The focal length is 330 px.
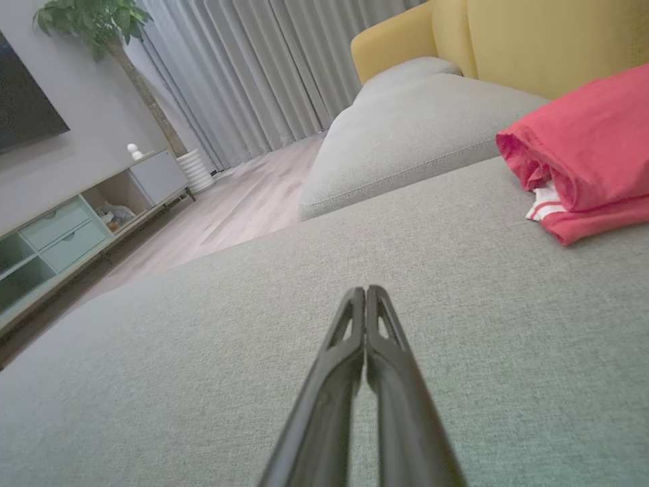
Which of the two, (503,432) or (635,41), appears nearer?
(503,432)

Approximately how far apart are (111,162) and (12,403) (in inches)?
116.61

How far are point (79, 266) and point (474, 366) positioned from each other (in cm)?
239.9

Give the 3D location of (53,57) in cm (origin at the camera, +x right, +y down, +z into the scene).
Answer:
(-199.8, -137.6, 270.3)

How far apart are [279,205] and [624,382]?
189.3cm

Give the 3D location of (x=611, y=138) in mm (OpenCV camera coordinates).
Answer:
(196, -73, 209)

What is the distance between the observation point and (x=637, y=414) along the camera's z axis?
11.2 cm

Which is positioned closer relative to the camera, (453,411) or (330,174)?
(453,411)

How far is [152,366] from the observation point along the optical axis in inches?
11.44

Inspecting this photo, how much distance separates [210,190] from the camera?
328.7 cm

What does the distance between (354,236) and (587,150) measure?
0.20 metres

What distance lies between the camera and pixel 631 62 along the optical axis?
0.44 m

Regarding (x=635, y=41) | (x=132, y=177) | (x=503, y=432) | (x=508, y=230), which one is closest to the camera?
(x=503, y=432)

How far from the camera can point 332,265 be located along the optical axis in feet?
0.98

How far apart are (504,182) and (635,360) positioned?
0.695 feet

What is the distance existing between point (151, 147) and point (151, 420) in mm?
3554

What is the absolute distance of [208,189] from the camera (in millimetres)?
3390

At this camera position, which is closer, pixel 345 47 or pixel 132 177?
pixel 132 177

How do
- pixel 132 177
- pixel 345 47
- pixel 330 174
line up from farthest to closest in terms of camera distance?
pixel 345 47, pixel 132 177, pixel 330 174

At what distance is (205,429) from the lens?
206mm

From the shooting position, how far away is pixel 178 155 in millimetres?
3430

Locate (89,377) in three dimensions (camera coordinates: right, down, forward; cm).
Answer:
(-22.2, 12.7, 32.6)

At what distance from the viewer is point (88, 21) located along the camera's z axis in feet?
8.99
